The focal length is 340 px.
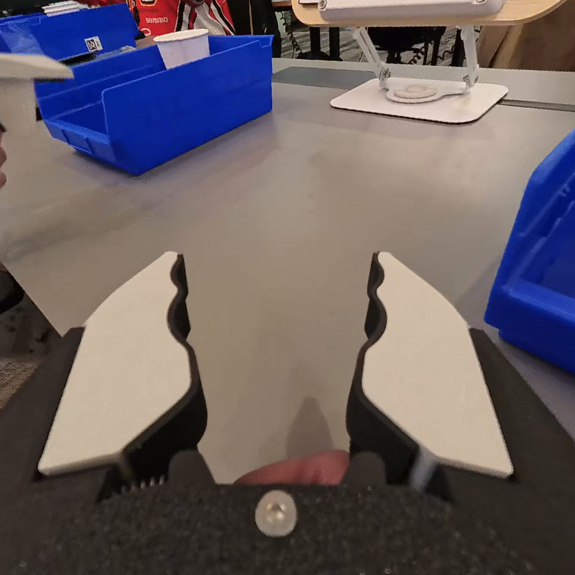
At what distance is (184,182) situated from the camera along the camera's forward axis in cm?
40.4

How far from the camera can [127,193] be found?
398 millimetres

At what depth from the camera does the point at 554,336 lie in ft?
0.53

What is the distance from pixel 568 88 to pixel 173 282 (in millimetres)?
638

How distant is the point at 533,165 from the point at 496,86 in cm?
25.9

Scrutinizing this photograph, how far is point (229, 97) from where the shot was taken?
48.1cm

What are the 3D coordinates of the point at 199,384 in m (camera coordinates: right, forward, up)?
(-0.019, 0.073, -0.021)

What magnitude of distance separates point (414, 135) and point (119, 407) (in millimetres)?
463

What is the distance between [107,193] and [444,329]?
426 mm

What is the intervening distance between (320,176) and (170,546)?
0.37 metres

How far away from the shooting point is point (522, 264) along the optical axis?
0.578ft

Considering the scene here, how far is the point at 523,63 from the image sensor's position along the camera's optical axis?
4.586 feet

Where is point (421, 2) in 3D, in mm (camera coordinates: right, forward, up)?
(142, 358, 305)

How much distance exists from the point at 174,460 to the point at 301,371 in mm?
148

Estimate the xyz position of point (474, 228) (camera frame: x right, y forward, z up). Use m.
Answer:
(0.153, 0.283, 0.049)

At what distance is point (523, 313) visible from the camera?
0.542 feet

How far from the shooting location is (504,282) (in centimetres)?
16.7

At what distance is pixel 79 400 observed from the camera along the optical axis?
0.227 feet
